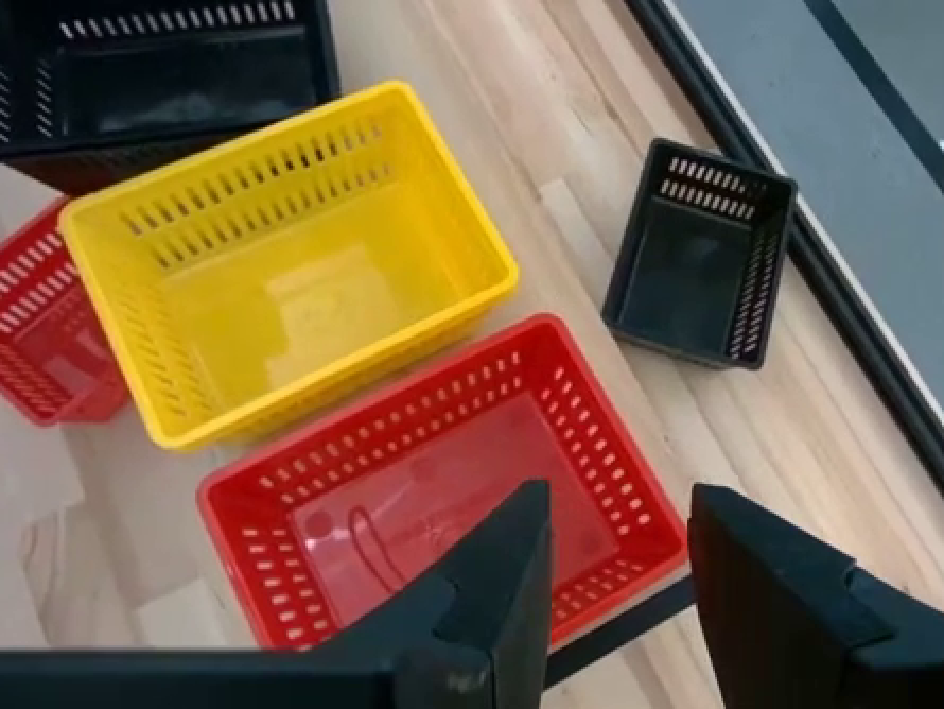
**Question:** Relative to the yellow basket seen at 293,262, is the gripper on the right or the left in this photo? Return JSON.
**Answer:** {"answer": "right"}

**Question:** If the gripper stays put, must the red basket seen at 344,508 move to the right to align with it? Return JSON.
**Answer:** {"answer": true}

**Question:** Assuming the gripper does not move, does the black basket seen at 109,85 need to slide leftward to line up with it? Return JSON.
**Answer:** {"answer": false}

